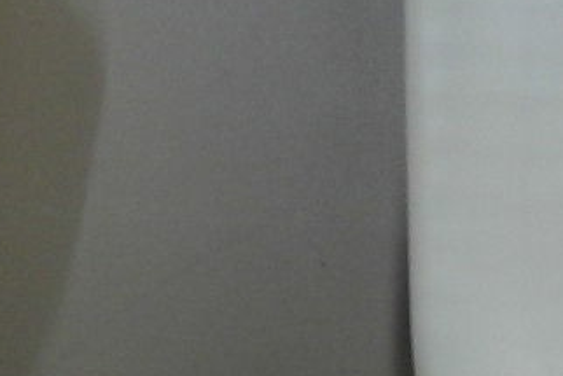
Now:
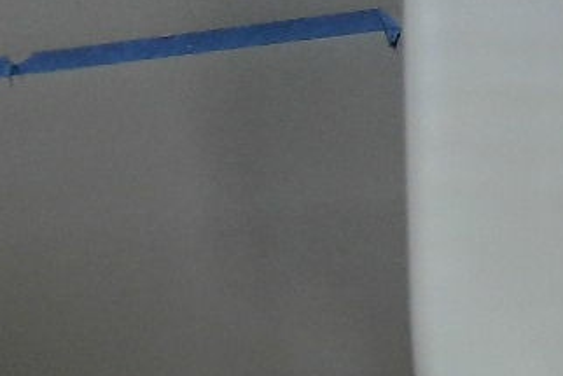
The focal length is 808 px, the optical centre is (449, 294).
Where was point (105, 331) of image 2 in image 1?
[42, 113]
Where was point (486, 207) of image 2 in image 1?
moved
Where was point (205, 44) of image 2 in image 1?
out of view
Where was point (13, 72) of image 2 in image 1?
out of view
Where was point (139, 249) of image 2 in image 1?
[105, 5]
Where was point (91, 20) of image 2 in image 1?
out of view
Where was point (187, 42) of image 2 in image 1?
out of view
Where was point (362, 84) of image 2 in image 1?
out of view
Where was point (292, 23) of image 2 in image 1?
out of view
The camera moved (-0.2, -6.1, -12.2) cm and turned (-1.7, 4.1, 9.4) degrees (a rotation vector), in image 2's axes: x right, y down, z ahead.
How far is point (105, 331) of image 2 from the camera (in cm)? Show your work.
In image 1: (42, 113)
Lens distortion: small
Without the rotation = (42, 113) rotated by (1.7, -4.1, -9.4) degrees = (-64, 157)
Shift in y = 157 − 331 = -174 px
Pixels from centre = 157 − 294 = -137 px
Depth = (focal length × move down − pixels from centre × move ahead) ÷ shift = (808 × (-6.1) − (-137) × (-12.2)) ÷ (-174) = (-4928.8 − 1671.4) ÷ (-174) = -6600.2 ÷ (-174) = 37.9 cm
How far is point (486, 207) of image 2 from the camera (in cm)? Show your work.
In image 1: it moved, so can't triangulate
Estimated depth ≈ 12.4 cm
